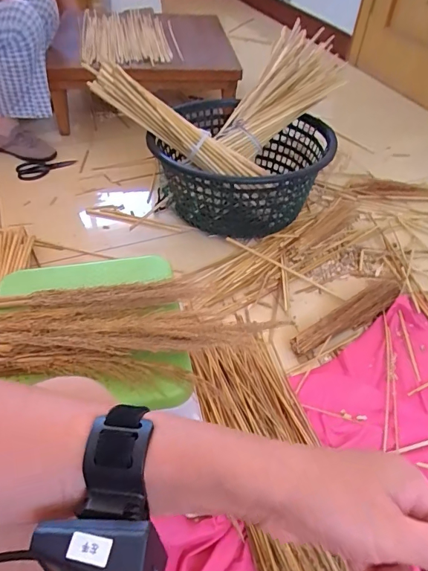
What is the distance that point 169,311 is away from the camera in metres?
0.532

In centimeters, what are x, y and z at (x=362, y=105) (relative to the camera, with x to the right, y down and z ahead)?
(55.0, -66.3, 152.5)

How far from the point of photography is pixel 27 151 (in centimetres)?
140.6

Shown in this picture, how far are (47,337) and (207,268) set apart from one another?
633 mm

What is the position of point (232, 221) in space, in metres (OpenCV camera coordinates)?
(0.050, -0.168, 1.091)

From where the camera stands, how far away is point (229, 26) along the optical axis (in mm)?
2344

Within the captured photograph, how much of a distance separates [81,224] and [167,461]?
3.618 feet

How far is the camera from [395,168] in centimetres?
153.1

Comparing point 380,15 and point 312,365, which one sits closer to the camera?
point 312,365

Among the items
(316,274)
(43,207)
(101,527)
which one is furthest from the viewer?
(43,207)

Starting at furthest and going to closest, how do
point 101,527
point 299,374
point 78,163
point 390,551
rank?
1. point 78,163
2. point 299,374
3. point 101,527
4. point 390,551

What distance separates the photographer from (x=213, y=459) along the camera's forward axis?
0.735 feet

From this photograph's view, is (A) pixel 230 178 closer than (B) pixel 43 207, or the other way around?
(A) pixel 230 178

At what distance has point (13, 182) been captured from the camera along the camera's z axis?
1419 millimetres

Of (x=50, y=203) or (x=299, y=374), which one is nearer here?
(x=299, y=374)

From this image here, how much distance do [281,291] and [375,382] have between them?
304 millimetres

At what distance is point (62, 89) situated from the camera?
4.834ft

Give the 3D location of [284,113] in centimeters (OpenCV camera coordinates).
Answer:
(20.5, -49.6, 119.0)

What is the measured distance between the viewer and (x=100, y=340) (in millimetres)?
460

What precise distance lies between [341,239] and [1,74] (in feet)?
3.785

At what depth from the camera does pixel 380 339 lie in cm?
91.2

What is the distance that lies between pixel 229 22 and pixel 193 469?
2.661m

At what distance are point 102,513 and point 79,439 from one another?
0.137 feet
